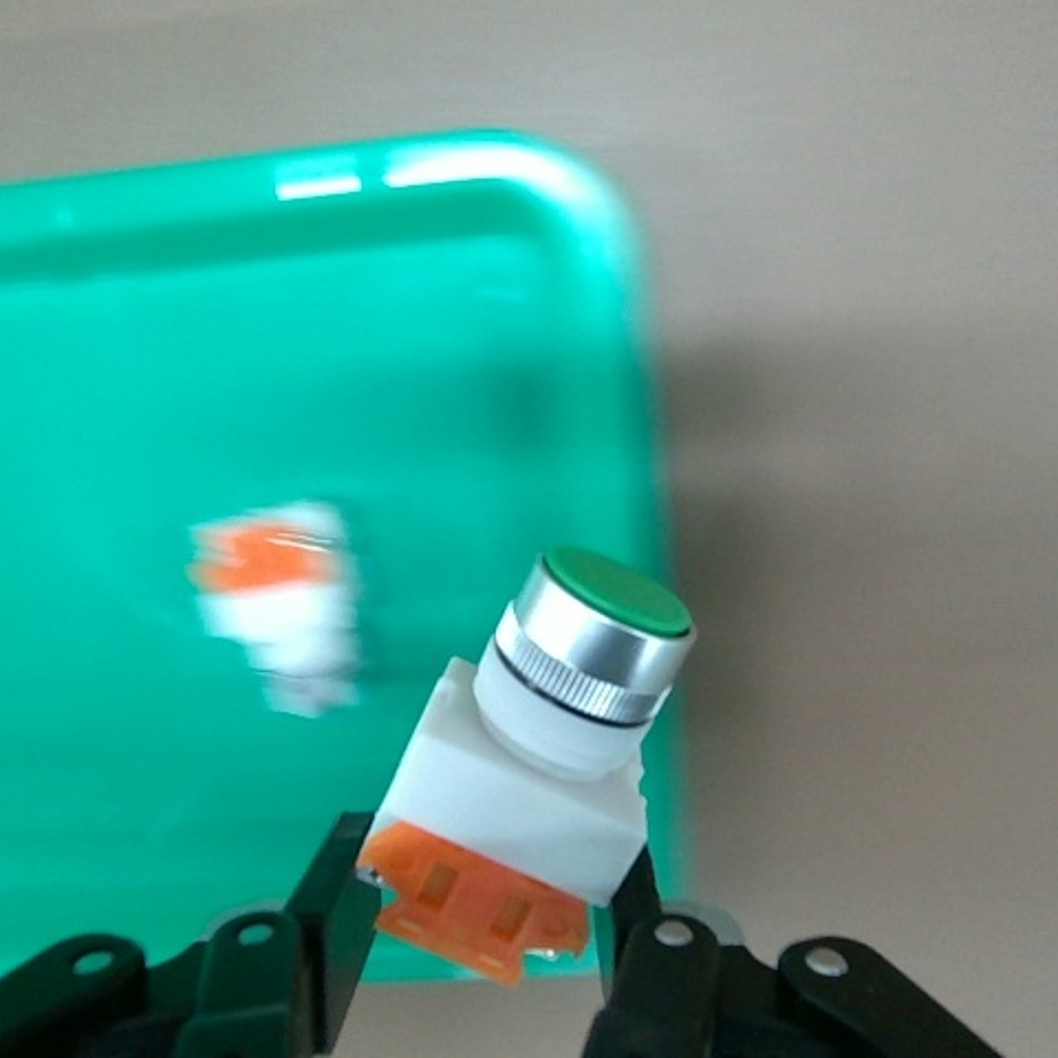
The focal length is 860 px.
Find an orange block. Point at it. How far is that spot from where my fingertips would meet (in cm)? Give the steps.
Where the fingertips would meet: at (484, 861), depth ≈ 16.4 cm
Orange block: at (466, 909), depth ≈ 13.2 cm
Ahead = object depth − fingertip depth = 13.2 − 16.4 = -3.2 cm
Right of the fingertips ≈ -0.1 cm
Down from the fingertips ≈ -0.5 cm
Total distance = √(ahead² + right² + down²) = √((-3.2)² + (-0.1)² + (-0.5)²) = 3.2 cm
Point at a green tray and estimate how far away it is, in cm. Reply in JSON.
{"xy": [82, 369], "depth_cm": 25.9}
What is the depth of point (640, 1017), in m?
0.091
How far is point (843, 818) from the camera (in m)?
0.295
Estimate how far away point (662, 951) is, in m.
0.112
